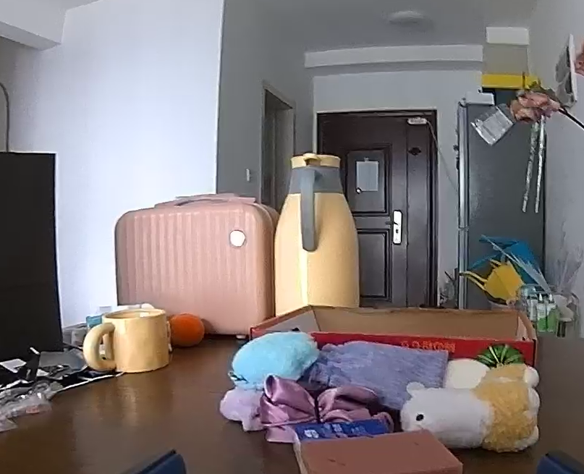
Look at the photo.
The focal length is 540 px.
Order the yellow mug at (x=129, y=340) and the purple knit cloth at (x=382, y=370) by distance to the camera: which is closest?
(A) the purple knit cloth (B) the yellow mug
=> A
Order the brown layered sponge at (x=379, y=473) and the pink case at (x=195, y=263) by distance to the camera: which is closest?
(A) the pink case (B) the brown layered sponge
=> B
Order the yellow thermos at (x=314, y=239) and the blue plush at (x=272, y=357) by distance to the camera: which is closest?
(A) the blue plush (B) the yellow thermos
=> A
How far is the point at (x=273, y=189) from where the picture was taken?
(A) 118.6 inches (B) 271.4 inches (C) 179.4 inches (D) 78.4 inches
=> C
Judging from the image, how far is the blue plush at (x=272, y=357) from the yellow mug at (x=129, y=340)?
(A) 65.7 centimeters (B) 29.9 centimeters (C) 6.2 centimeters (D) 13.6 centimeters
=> B
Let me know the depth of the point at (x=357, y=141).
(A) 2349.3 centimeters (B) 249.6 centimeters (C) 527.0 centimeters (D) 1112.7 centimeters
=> C
